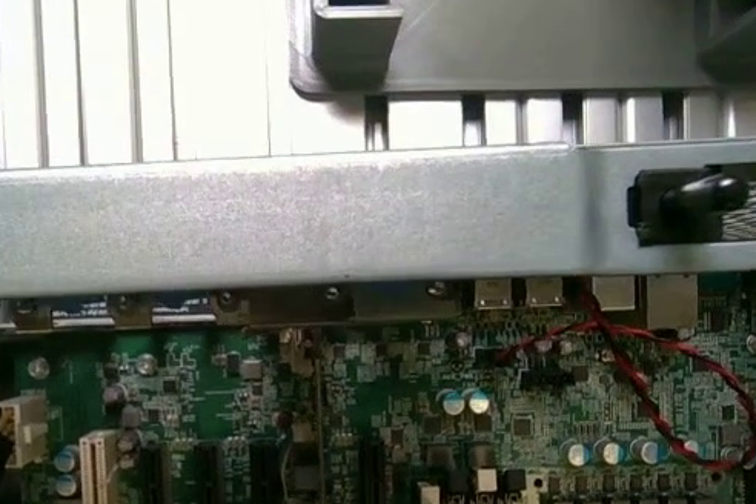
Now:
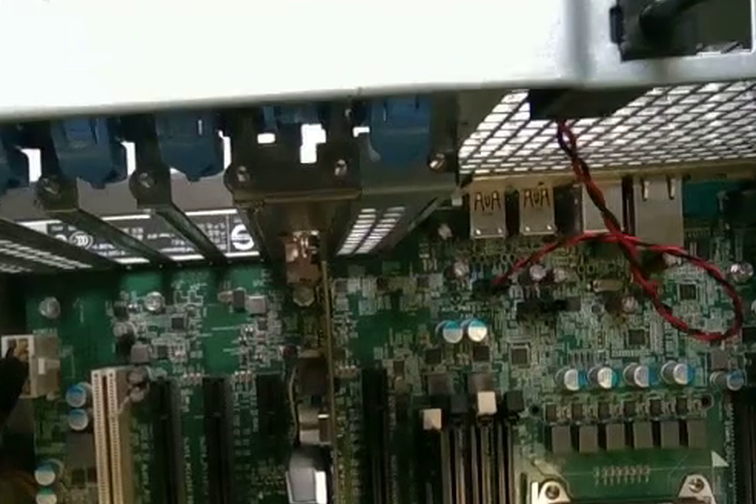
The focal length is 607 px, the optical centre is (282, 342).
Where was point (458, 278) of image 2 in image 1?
[461, 347]
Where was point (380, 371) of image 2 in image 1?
[377, 441]
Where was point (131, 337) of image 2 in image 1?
[121, 401]
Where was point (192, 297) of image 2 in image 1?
[185, 360]
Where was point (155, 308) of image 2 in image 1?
[147, 370]
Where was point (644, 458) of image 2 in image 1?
out of view
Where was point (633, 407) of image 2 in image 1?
[640, 482]
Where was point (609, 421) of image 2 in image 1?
[614, 496]
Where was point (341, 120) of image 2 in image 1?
hidden
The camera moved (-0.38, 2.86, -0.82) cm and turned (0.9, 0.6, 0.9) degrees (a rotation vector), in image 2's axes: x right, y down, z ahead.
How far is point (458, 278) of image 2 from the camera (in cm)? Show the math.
Match in image 1: (461, 347)
Lens distortion: small
Corrected for the turn = (461, 347) rotated by (-0.9, -0.6, -0.9) degrees = (454, 354)
Shift in y = 354 - 278 = 76 px
Pixels from centre = 354 - 342 = 12 px
Depth = (focal length × move down - pixels from centre × move ahead) / shift = (607 × 2.86 - 12 × (-0.82)) / 76 = (1736.02 - (-9.84)) / 76 = 1745.86 / 76 = 23.0 cm
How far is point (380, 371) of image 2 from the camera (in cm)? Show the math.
Match in image 1: (377, 441)
Lens distortion: small
Corrected for the turn = (377, 441) rotated by (-0.9, -0.6, -0.9) degrees = (372, 449)
Shift in y = 449 - 371 = 78 px
Pixels from centre = 449 - 342 = 107 px
Depth = (focal length × move down - pixels from centre × move ahead) / shift = (607 × 2.86 - 107 × (-0.82)) / 78 = (1736.02 - (-87.74)) / 78 = 1823.76 / 78 = 23.4 cm
